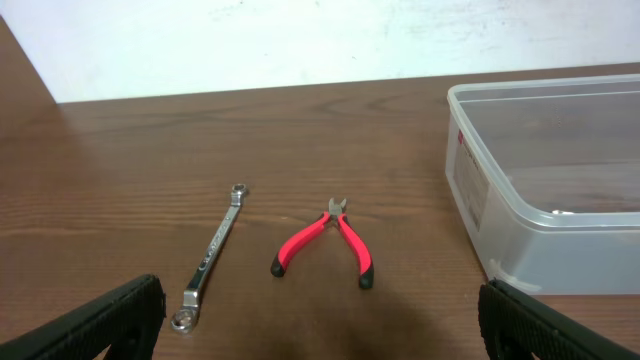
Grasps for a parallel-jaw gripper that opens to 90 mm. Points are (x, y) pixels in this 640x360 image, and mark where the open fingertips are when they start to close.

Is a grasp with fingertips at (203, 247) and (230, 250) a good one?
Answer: Yes

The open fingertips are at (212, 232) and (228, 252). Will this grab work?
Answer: No

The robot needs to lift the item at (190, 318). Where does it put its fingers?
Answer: [[202, 246], [233, 248]]

